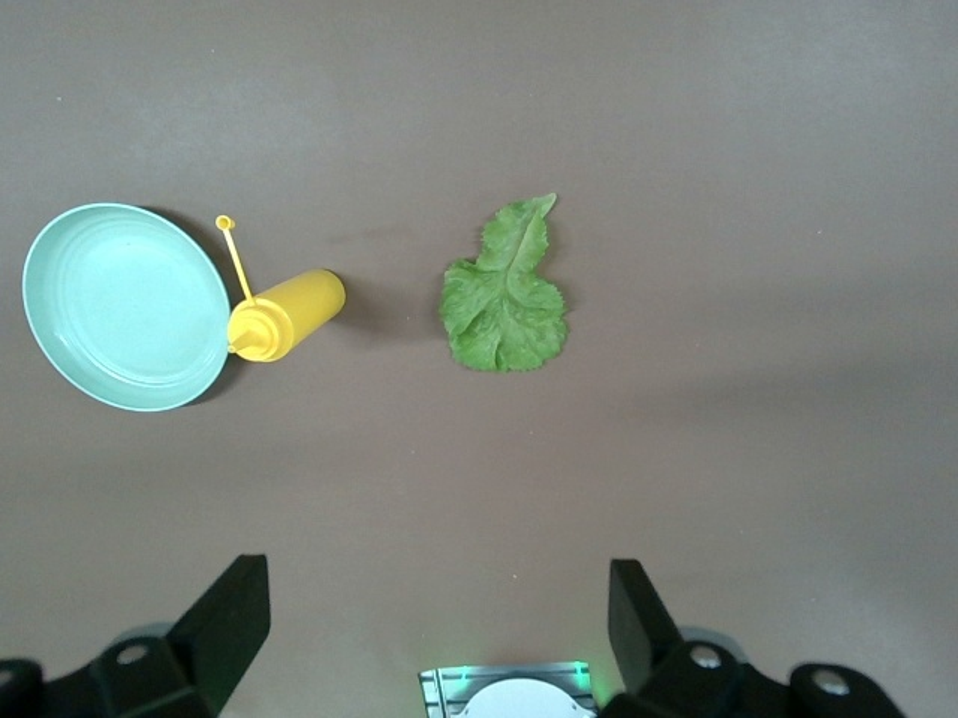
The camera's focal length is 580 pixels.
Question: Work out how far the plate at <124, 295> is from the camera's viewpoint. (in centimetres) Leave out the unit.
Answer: 55.1

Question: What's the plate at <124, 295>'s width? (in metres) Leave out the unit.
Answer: 0.201

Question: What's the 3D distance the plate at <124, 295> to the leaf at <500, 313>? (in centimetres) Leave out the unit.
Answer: 36.1

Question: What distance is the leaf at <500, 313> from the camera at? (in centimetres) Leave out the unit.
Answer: 53.1

